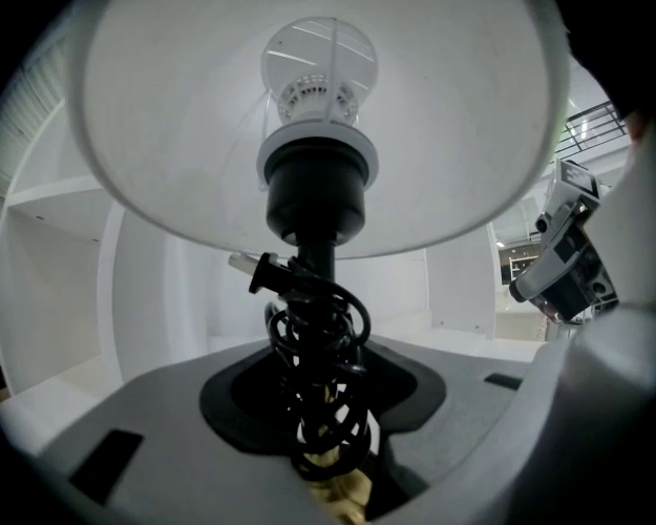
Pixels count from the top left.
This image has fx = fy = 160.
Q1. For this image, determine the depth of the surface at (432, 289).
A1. 541 mm.

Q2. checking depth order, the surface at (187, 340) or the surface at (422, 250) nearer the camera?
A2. The surface at (187, 340).

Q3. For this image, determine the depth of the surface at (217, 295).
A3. 271 mm.

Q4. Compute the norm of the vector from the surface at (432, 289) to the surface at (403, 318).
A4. 197 mm.

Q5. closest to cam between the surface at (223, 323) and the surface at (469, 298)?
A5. The surface at (223, 323).

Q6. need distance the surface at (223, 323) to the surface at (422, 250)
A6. 675 mm.

